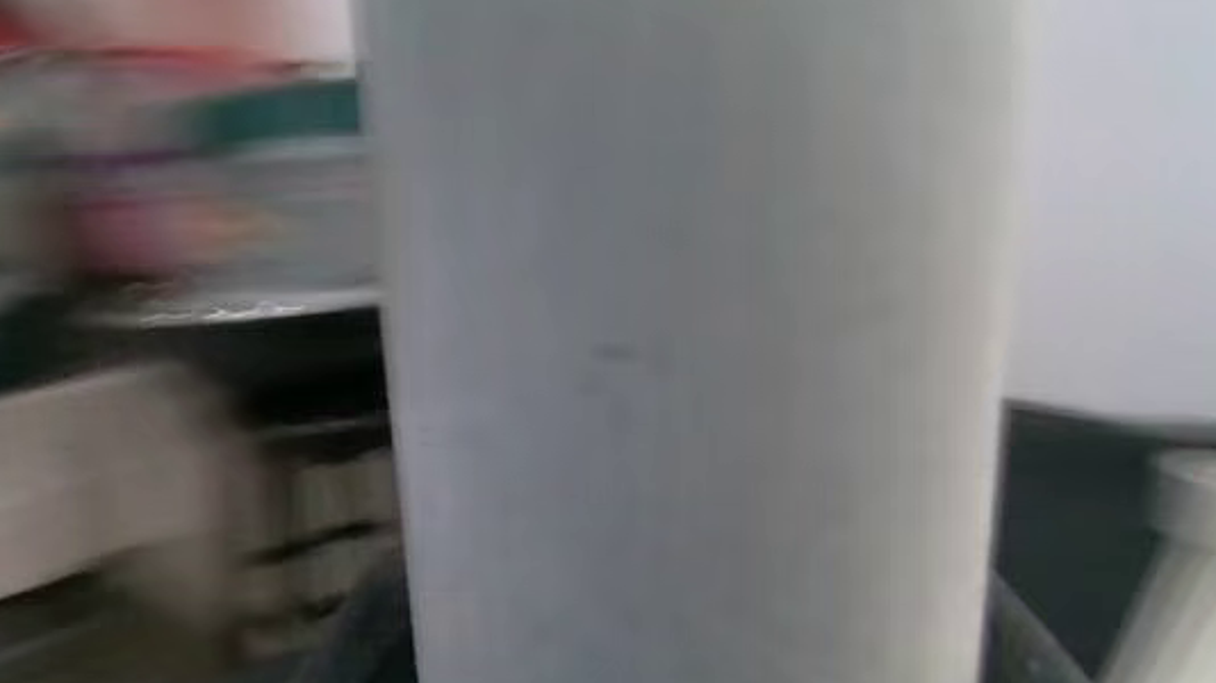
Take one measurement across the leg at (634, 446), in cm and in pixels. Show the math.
Real size ≈ 3.7 cm
Edge pixels: (397, 446), (998, 446)
Apparent size = 998 − 397 = 601 px
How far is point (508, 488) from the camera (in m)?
0.052
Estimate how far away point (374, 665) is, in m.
0.063
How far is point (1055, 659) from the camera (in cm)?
6.4
